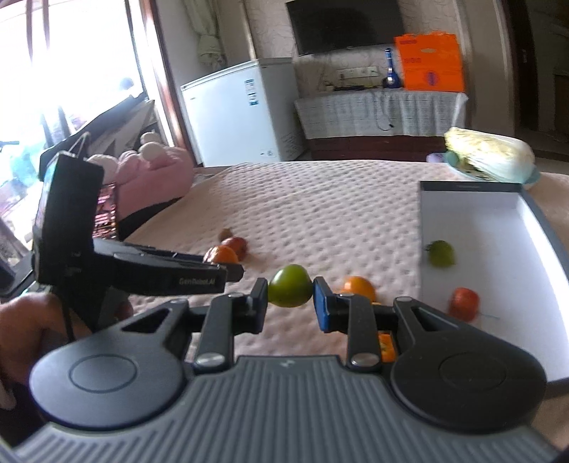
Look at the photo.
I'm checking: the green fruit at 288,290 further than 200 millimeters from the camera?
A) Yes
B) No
B
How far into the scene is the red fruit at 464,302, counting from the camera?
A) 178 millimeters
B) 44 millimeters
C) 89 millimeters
A
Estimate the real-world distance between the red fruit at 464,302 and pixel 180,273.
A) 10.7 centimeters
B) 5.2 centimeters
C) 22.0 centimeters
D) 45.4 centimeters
C
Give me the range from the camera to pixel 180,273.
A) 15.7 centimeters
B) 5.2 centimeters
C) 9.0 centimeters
A
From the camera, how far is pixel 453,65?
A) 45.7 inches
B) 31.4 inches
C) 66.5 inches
A
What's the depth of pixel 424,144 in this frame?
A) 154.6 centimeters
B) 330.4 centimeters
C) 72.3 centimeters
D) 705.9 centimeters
A
